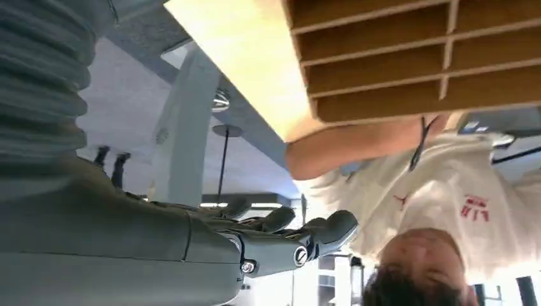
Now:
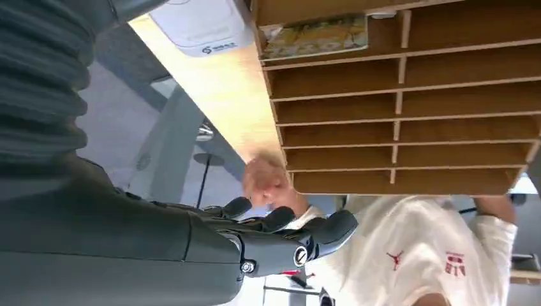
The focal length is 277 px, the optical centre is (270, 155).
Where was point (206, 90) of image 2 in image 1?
[210, 23]
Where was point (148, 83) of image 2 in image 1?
[157, 55]
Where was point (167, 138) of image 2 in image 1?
[182, 108]
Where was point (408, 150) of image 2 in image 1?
[465, 49]
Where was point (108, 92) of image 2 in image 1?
[119, 69]
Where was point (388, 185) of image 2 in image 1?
[437, 100]
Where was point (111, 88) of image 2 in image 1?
[122, 65]
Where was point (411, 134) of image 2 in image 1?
[472, 20]
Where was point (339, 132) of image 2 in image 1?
[374, 34]
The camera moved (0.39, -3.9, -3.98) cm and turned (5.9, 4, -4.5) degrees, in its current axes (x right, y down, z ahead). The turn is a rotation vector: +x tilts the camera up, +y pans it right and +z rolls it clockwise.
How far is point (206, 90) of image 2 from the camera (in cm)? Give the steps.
In image 1: (210, 23)
Lens distortion: small
With the camera's turn undone = (210, 23) rotated by (-5.9, -4, 4.5) degrees = (202, 50)
Parallax in y = 50 − 90 = -40 px
Pixels from centre = 50 − 155 = -105 px
Depth = (focal length × move down − pixels from centre × move ahead) ÷ parallax = (277 × (-3.9) − (-105) × (-3.98)) ÷ (-40) = (-1080.3 − 417.9) ÷ (-40) = -1498.2 ÷ (-40) = 37.5 cm
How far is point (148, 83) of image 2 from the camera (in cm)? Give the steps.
In image 1: (157, 55)
Lens distortion: small
With the camera's turn undone = (157, 55) rotated by (-5.9, -4, 4.5) degrees = (145, 75)
Parallax in y = 75 − 83 = -8 px, too small to triangulate
Depth by eye ≈ 159.8 cm
